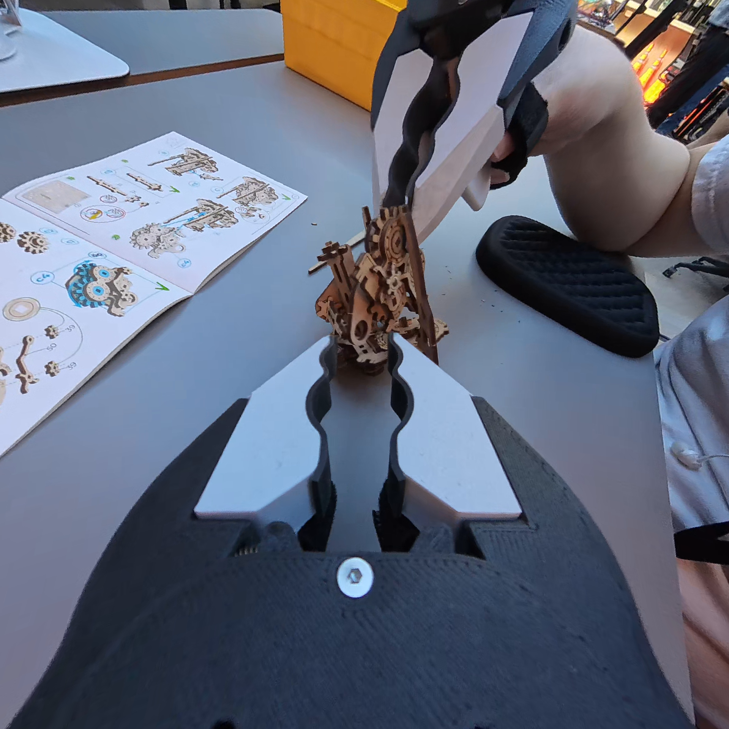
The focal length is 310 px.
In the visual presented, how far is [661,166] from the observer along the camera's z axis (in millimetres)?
272

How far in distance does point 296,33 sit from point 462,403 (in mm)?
567

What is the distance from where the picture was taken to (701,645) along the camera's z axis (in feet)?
0.651

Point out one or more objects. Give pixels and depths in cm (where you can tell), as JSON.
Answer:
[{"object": "open instruction booklet", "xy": [118, 244], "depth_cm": 20.1}, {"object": "yellow bin", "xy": [335, 51], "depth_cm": 40.1}, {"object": "grey table", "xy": [236, 394]}, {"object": "small wooden model", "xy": [374, 292], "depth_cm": 13.8}]

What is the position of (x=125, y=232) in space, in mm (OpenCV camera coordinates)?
(-162, -89, 207)

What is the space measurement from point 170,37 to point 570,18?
52.7cm

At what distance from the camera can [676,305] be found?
1.904 meters

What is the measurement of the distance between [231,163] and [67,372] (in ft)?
0.769

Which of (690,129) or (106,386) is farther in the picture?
(690,129)

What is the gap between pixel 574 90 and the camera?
0.548 ft

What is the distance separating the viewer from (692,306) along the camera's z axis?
194.8 centimetres

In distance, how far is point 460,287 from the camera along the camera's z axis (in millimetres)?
271

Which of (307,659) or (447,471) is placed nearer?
(307,659)

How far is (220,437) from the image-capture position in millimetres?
81

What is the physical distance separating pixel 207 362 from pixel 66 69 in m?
0.361

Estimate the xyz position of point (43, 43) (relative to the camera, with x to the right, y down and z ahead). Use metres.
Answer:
(-0.321, -0.321, 0.306)

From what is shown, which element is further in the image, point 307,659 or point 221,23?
point 221,23

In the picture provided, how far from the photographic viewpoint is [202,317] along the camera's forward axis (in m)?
0.190
